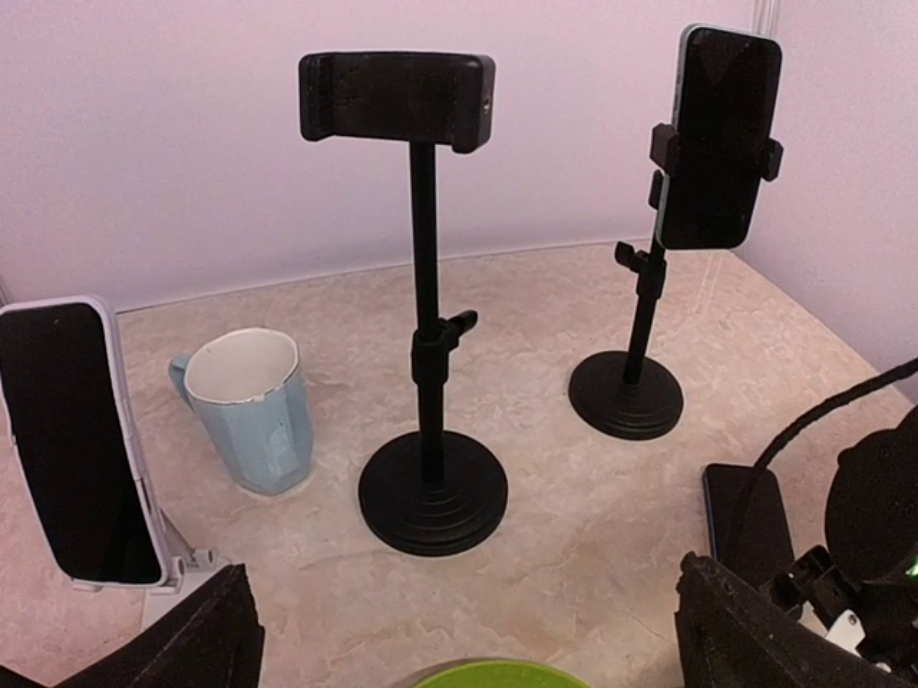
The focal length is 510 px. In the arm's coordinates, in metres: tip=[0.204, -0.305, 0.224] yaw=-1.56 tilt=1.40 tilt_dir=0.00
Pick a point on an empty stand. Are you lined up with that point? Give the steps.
Empty stand: at (428, 287)
Spot straight below the gripper: below the picture
Offset right in the picture ≈ -0.015 m
Offset up in the picture ≈ 0.184 m
Picture right, in the arm's axes = (cos(yaw), sin(yaw)) = (cos(-1.56), sin(-1.56)) = (0.011, -1.000)
Picture up, in the arm's axes = (-sin(yaw), cos(yaw)) = (1.000, 0.011)
Move = offset right × picture right + offset up × picture up = -0.015 × (0.011, -1.000) + 0.184 × (1.000, 0.011) = (0.184, 0.017) m
New position = tip + move = (0.204, -0.305) + (0.184, 0.017) = (0.388, -0.288) m
Length of the move = √(0.184² + 0.017²) = 0.185 m
Lined up (within 0.02 m)? 0.185 ≥ 0.02, so no
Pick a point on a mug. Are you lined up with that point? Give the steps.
Mug: at (251, 409)
Spot straight below the gripper: below the picture
Offset right in the picture ≈ -0.125 m
Offset up in the picture ≈ 0.172 m
Picture right, in the arm's axes = (cos(yaw), sin(yaw)) = (cos(-1.56), sin(-1.56)) = (0.011, -1.000)
Picture up, in the arm's axes = (-sin(yaw), cos(yaw)) = (1.000, 0.011)
Move = offset right × picture right + offset up × picture up = -0.125 × (0.011, -1.000) + 0.172 × (1.000, 0.011) = (0.171, 0.127) m
New position = tip + move = (0.204, -0.305) + (0.171, 0.127) = (0.375, -0.178) m
Length of the move = √(0.171² + 0.127²) = 0.213 m
Lined up (within 0.02 m)? 0.213 ≥ 0.02, so no
